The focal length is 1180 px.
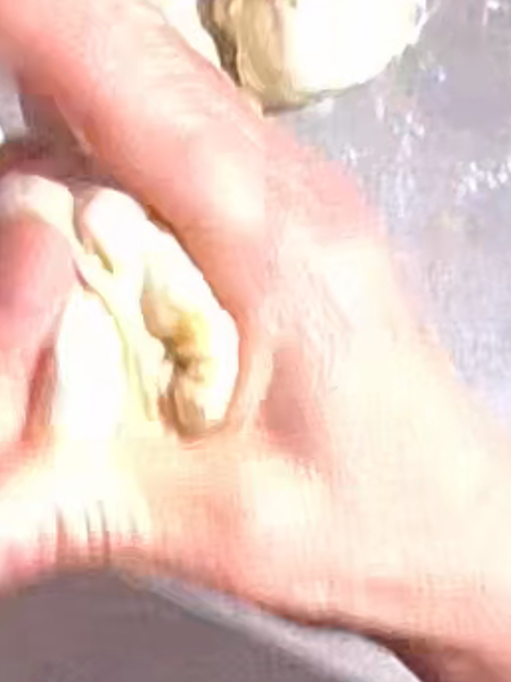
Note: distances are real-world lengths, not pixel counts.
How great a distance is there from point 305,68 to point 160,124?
23.4 centimetres

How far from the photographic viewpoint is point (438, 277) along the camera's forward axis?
0.412m

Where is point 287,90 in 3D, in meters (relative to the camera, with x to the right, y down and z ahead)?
(0.010, -0.084, 0.405)

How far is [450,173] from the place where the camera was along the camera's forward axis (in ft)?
1.402

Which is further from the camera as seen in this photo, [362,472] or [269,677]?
[269,677]

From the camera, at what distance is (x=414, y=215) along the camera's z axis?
1.376 ft

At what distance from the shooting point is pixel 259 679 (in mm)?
385

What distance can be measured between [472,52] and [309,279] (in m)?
0.278

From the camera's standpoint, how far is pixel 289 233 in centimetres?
18.4

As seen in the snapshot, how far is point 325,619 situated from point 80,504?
47 mm

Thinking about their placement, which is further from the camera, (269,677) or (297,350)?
(269,677)

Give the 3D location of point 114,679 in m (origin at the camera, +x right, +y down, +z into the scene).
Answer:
(-0.047, 0.112, 0.384)

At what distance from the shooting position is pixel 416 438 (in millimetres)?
200

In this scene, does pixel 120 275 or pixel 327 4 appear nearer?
pixel 120 275

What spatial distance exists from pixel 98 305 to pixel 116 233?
0.012m

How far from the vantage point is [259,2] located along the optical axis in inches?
15.73

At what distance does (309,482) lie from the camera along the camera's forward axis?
0.189 metres

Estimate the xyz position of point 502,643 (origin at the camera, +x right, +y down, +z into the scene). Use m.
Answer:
(0.044, 0.055, 0.218)

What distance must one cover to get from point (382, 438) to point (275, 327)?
0.028 m

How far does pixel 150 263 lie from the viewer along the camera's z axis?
0.182 m

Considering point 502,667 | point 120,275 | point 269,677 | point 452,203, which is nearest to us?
point 120,275

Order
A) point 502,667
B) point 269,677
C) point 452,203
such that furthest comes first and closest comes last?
1. point 452,203
2. point 269,677
3. point 502,667
